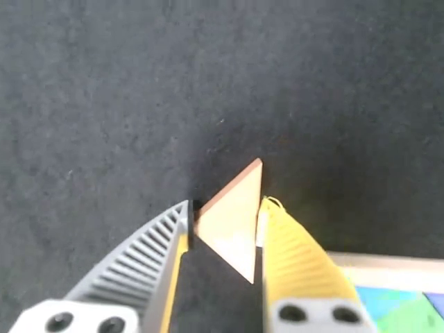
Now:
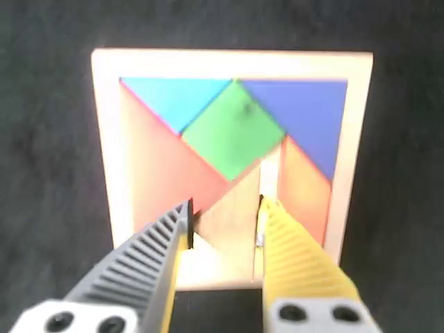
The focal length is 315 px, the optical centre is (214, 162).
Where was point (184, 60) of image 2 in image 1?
[380, 270]
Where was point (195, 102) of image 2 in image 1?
[382, 310]
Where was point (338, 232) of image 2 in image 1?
out of view
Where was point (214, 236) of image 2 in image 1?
moved
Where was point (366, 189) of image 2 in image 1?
out of view
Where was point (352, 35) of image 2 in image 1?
out of view
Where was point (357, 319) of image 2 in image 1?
on the gripper
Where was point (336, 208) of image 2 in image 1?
out of view
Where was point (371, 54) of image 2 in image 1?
out of view
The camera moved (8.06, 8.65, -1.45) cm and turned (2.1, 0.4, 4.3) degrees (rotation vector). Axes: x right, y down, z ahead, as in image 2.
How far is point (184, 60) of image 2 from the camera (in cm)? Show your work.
In image 1: (380, 270)
Lens distortion: small
With the camera's turn undone = (380, 270) rotated by (-2.1, -0.4, -4.3) degrees = (387, 270)
Disparity in y = 270 - 60 = 210 px
Pixels from centre = 270 - 162 = 108 px
Depth = (focal length * move down - pixels from centre * move ahead) / disparity = (315 * 8.65 - 108 * (-1.45)) / 210 = (2724.75 - (-156.6)) / 210 = 2881.35 / 210 = 13.7 cm
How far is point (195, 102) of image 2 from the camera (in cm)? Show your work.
In image 1: (382, 310)
Lens distortion: small
With the camera's turn undone = (382, 310) rotated by (-2.1, -0.4, -4.3) degrees = (393, 311)
Disparity in y = 311 - 102 = 209 px
Pixels from centre = 311 - 162 = 149 px
Depth = (focal length * move down - pixels from centre * move ahead) / disparity = (315 * 8.65 - 149 * (-1.45)) / 209 = (2724.75 - (-216.05)) / 209 = 2940.8 / 209 = 14.1 cm
